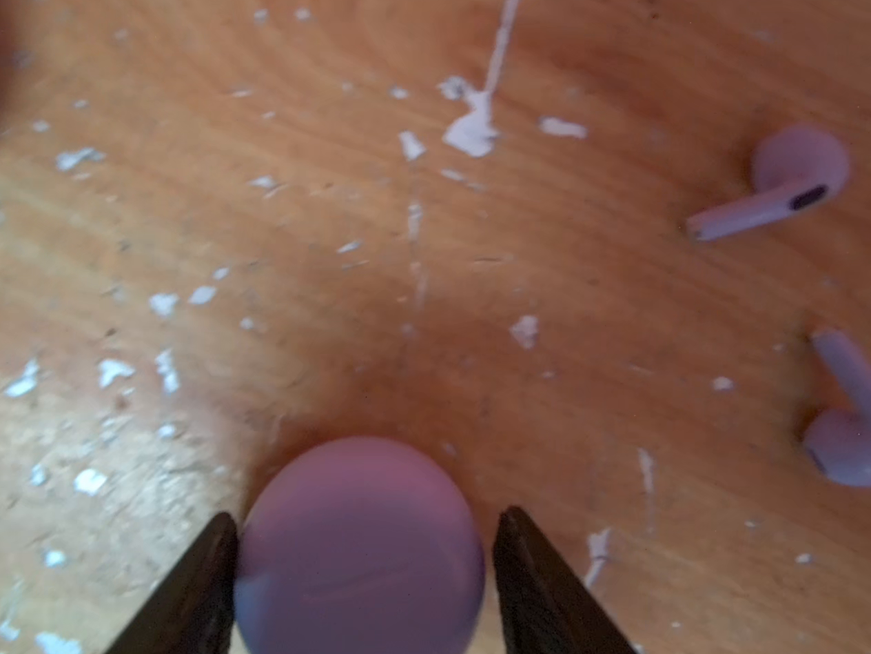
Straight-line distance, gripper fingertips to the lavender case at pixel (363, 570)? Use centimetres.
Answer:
1.1 cm
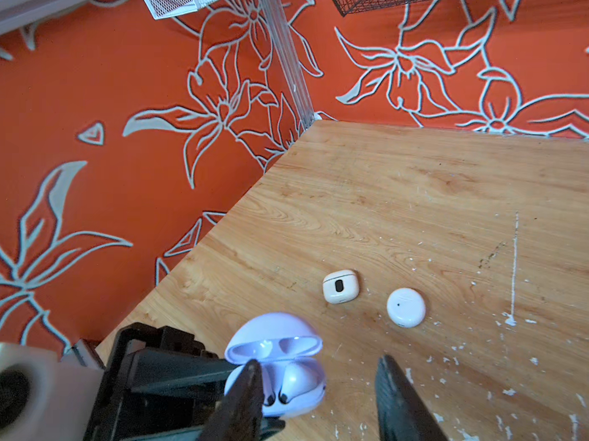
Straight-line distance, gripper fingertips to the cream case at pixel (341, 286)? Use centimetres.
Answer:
33.0 cm
